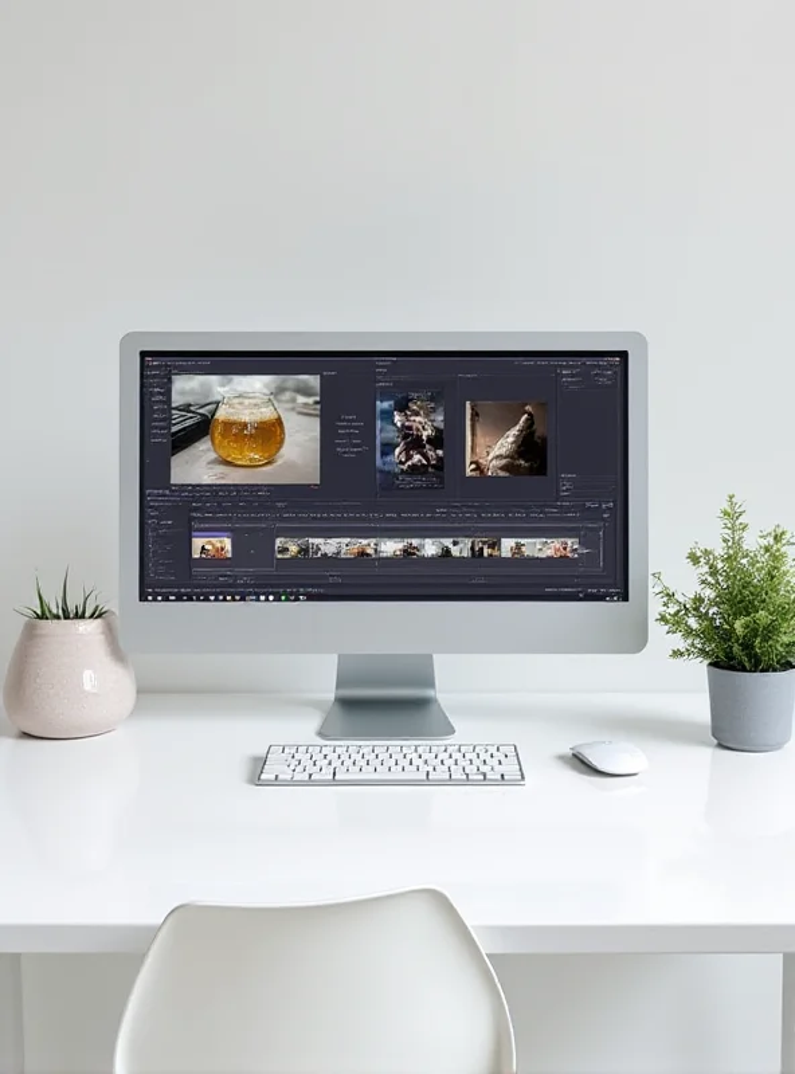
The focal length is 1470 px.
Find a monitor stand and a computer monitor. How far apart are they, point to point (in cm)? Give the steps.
Monitor stand: at (386, 700), depth ≈ 173.5 cm
Computer monitor: at (383, 505), depth ≈ 166.6 cm
Offset across the image ≈ 22.9 cm
Depth offset = 173.5 - 166.6 = 6.9 cm
Total distance = √(offset across the image² + depth offset²) = √(22.9² + 6.9²) = 23.9 cm
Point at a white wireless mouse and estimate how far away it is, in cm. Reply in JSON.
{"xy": [611, 757], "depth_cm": 156.2}
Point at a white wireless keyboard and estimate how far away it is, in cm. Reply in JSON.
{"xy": [391, 764], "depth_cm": 154.4}
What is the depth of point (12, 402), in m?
1.90
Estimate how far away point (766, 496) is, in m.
1.91
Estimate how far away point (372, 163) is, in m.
1.88
